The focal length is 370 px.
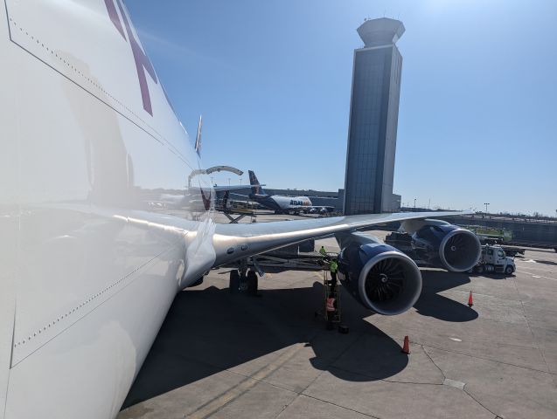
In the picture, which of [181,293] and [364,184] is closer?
[181,293]

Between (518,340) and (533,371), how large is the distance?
2.00m

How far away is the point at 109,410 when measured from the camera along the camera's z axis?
291 cm

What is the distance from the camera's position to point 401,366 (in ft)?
25.1

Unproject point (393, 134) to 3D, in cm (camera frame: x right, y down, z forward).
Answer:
(2057, -1342, 6562)

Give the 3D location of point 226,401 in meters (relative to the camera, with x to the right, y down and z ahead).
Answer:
(-0.85, 3.16, 6.01)

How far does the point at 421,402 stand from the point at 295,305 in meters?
5.94

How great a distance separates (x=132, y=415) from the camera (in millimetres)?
5457

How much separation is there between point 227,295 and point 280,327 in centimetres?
359

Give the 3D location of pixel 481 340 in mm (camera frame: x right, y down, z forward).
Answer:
(5234, 3373, 9430)

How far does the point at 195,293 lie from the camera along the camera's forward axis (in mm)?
12805

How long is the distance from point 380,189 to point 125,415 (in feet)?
199

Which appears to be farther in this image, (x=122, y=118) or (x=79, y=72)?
(x=122, y=118)

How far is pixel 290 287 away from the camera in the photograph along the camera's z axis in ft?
46.9

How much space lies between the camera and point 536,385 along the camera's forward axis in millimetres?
7074

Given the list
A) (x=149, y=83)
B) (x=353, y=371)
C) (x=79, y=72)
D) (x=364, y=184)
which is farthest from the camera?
(x=364, y=184)

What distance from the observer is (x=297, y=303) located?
12047 mm

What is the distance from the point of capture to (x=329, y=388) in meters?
6.56

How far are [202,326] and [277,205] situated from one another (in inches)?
2258

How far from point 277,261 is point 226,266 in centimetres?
246

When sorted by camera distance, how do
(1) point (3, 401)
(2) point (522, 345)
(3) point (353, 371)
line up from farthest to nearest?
(2) point (522, 345) → (3) point (353, 371) → (1) point (3, 401)

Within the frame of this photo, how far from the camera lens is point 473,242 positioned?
13.9m

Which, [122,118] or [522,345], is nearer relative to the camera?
[122,118]
